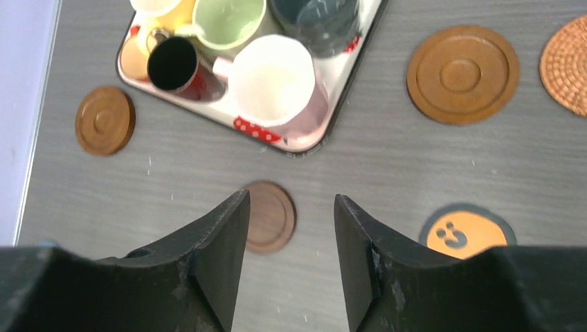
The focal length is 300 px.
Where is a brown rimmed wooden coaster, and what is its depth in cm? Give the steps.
Location: (272, 221)
Edge pixels: (268, 181), (272, 252)
Apparent span = sqrt((272 - 268)**2 + (252 - 181)**2) = 71 px
Actual span ~ 8.7 cm
Depth = focal length * actual span / apparent span = 300 * 8.7 / 71 = 36.8 cm
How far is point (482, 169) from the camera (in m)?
0.32
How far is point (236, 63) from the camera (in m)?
0.28
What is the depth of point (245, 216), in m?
0.14
